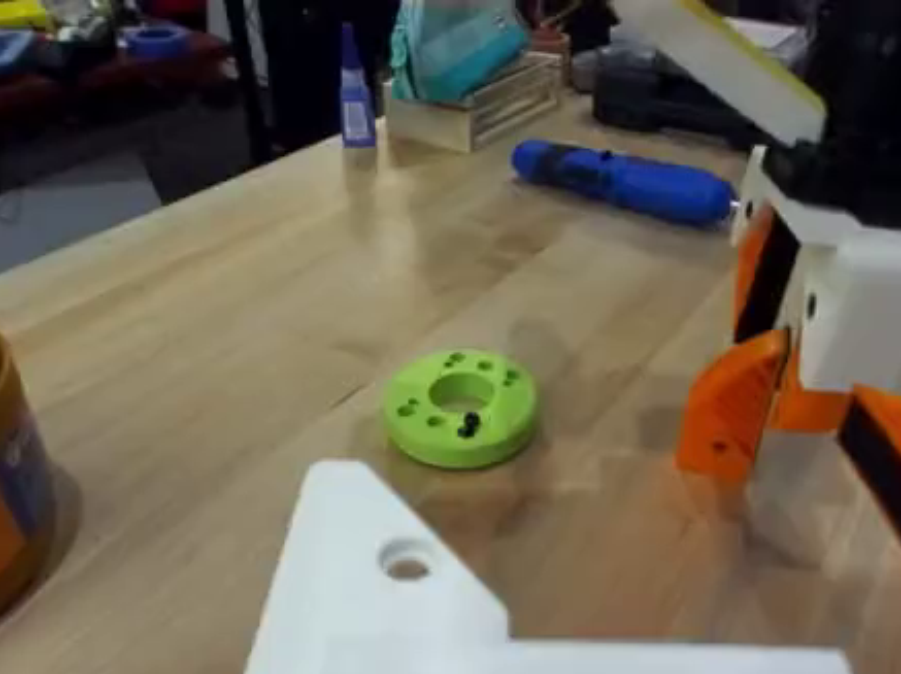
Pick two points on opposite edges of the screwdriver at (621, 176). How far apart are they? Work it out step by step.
Physical size ≈ 4.6 cm
Edges: (615, 207), (626, 155)
Size in the image = √((626 - 615)² + (207 - 155)²) = 53 px
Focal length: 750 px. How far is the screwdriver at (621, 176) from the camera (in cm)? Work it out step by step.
Distance = focal length × physical size / size in the image = 750 × 4.6 / 53 = 65.1 cm
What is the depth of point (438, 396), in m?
0.443
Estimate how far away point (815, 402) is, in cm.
31.4
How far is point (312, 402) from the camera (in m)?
0.453
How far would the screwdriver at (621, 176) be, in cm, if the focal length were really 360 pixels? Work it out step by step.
Distance = focal length × physical size / size in the image = 360 × 4.6 / 53 = 31.2 cm
